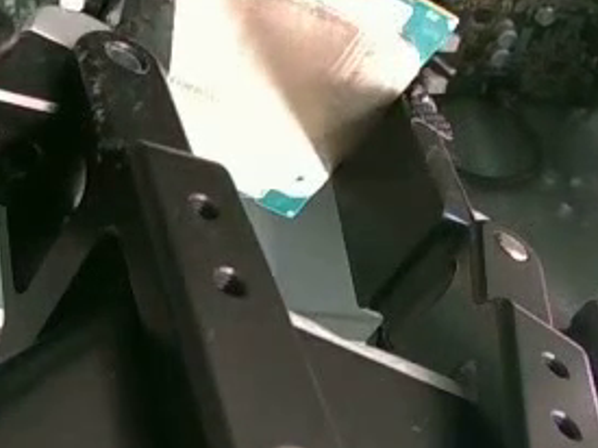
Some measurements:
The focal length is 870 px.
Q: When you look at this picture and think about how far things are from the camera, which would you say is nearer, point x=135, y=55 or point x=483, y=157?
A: Point x=135, y=55
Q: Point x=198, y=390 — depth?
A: Roughly 6.8 cm
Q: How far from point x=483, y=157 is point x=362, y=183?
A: Roughly 20.9 cm
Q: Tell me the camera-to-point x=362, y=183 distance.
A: Roughly 14.9 cm
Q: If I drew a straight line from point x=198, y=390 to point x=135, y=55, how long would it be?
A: Roughly 5.8 cm
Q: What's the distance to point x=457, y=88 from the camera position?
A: Roughly 37.3 cm
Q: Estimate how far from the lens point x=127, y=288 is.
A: Roughly 8.4 cm
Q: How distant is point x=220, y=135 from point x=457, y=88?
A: Roughly 24.1 cm
